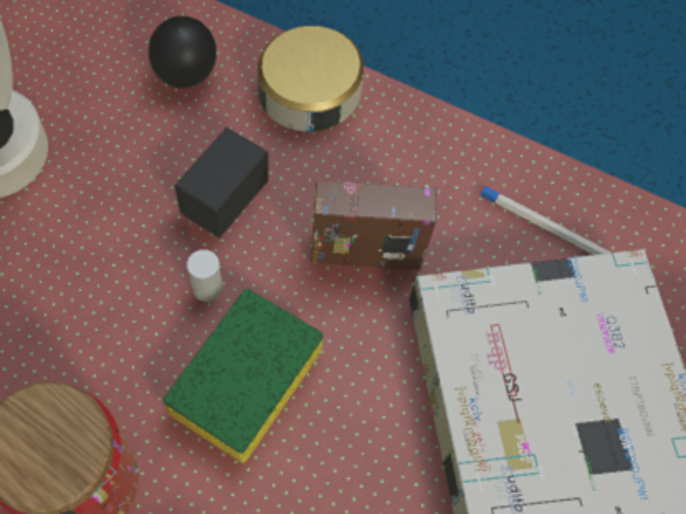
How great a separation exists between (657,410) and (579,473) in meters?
0.07

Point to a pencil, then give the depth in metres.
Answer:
[543,222], 0.661 metres

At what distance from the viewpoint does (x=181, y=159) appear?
2.224 feet

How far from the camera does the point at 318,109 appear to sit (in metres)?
0.67

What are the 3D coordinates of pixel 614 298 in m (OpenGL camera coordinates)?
(0.181, -0.029, -0.599)

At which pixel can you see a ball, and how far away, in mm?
(182,52), 665 mm

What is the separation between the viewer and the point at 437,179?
68.3 cm

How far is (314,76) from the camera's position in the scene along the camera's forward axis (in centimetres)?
67.9

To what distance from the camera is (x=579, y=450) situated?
1.793 feet

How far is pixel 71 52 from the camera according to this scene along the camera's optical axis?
72.3 cm

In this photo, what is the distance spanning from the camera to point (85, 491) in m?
0.46

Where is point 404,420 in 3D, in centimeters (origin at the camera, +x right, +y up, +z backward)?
(4.2, -11.4, -58.8)

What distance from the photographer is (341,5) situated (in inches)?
72.37
